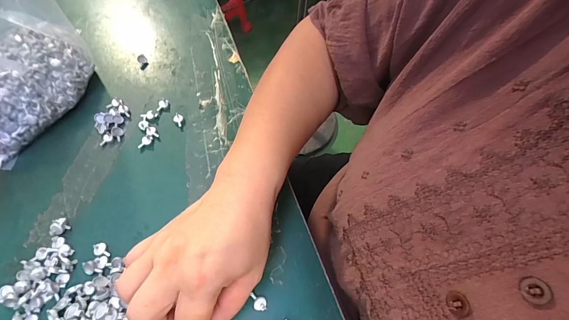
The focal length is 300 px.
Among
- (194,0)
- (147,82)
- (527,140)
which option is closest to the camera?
(527,140)

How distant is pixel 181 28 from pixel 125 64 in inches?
3.69

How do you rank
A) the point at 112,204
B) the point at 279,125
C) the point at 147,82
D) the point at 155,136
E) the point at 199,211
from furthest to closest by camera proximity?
the point at 147,82 → the point at 155,136 → the point at 112,204 → the point at 279,125 → the point at 199,211

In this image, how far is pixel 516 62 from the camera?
0.574 feet

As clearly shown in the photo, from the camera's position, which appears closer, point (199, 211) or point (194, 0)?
point (199, 211)

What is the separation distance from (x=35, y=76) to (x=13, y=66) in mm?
24

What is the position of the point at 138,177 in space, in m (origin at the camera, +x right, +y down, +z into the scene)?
(-0.149, 0.018, 0.299)

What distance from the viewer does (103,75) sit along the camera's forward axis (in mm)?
365

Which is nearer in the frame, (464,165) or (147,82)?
(464,165)

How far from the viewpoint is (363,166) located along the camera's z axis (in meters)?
0.231

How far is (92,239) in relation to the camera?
26.3 cm

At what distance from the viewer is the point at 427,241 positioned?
0.191m

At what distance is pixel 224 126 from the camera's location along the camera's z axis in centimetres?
33.7

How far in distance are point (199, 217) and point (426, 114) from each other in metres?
0.168

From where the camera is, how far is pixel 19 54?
320 mm

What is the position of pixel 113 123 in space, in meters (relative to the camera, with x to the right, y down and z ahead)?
(-0.189, -0.040, 0.324)

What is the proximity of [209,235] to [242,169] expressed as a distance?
56 millimetres

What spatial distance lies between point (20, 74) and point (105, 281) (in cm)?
24.3

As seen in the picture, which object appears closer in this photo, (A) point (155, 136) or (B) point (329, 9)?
(B) point (329, 9)

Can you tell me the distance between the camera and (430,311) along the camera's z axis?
0.186 meters

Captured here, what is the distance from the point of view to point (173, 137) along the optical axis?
326 mm

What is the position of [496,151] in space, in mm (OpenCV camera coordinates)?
(118, -5, 174)

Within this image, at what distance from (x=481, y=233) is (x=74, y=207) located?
0.329 metres
